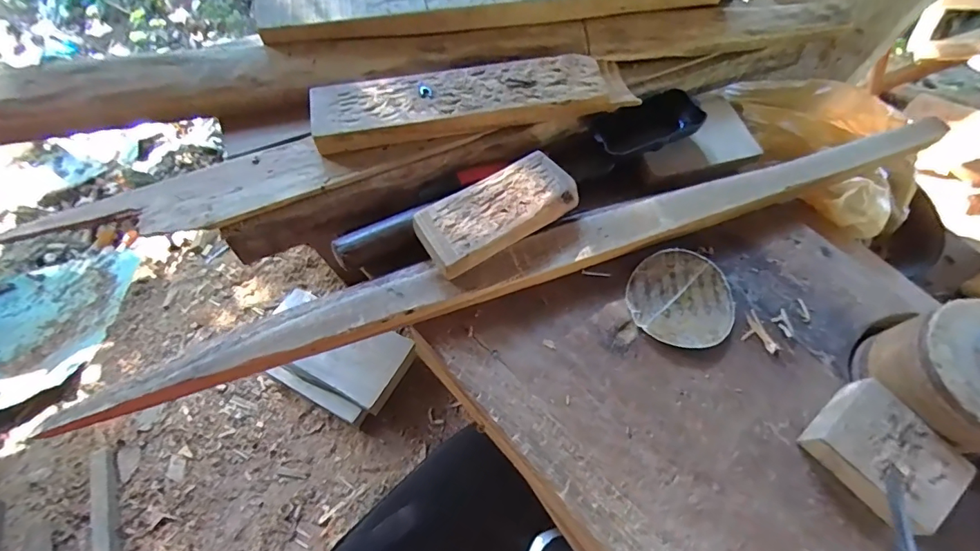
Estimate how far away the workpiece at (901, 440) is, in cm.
34.4
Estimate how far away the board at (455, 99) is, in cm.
44.1
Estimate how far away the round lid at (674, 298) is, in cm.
41.3
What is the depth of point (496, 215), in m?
0.395
